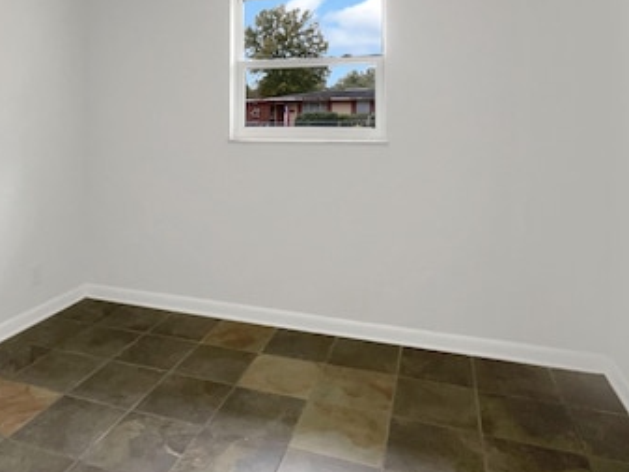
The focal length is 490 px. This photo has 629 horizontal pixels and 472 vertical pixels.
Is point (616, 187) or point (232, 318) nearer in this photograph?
point (616, 187)

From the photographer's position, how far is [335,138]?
9.89 feet

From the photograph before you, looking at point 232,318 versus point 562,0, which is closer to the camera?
point 562,0

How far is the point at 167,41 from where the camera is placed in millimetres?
3098

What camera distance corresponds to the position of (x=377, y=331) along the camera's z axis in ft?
10.1

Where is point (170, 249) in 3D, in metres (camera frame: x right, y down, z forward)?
(-1.03, 0.08, 3.34)

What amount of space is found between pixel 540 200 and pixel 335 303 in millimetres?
1269

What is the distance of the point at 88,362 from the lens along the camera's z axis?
8.54 ft

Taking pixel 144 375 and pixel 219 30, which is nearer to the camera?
pixel 144 375

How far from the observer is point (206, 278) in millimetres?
3306

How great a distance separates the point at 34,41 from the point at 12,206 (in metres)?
1.06

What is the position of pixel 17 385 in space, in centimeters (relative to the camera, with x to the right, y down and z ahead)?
(-151, 75, 233)

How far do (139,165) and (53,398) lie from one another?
1650 mm

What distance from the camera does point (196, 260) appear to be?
3.30 metres

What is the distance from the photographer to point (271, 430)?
217 centimetres

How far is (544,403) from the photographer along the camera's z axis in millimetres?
2532

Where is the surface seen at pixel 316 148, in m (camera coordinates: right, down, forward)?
(-0.01, -0.55, 3.00)

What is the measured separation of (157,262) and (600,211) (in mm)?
2654

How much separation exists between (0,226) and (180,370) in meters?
1.42

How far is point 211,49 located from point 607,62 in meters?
2.17

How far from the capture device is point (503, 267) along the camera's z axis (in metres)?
2.89
